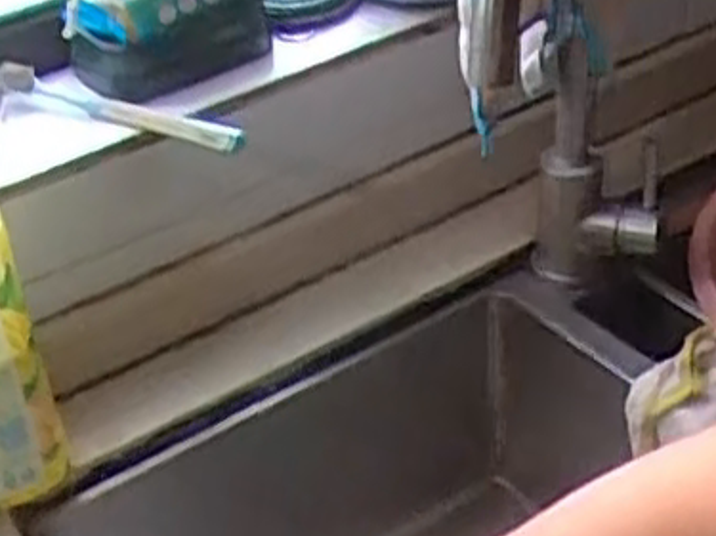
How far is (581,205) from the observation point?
2.686 feet

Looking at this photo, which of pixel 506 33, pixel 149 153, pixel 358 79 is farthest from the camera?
pixel 358 79

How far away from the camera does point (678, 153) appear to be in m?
0.92

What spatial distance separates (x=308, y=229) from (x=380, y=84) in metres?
0.12

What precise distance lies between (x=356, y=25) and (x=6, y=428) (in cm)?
37.6

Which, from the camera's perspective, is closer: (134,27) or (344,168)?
(134,27)

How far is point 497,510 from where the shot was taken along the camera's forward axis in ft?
3.05

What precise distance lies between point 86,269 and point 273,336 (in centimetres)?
16.0

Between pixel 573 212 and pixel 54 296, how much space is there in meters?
0.36

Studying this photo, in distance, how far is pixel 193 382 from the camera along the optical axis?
2.755ft

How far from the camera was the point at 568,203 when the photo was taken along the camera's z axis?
2.702ft

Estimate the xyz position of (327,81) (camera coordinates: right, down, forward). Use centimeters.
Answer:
(-2.0, -12.4, 78.3)

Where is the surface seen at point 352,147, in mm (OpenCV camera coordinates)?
(-4, -86, 843)

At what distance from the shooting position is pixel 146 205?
0.75m

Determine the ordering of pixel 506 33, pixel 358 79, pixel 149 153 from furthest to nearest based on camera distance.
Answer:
pixel 358 79, pixel 149 153, pixel 506 33

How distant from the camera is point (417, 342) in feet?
2.76

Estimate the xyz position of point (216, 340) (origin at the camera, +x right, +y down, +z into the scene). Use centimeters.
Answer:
(-10.1, 5.2, 84.4)

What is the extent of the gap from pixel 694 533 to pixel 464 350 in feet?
1.86

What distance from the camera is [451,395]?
2.912ft

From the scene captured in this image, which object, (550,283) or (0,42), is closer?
(0,42)

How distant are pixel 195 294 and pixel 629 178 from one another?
337 mm

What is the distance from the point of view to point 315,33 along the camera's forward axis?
0.84m

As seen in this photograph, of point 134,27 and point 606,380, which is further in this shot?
point 606,380
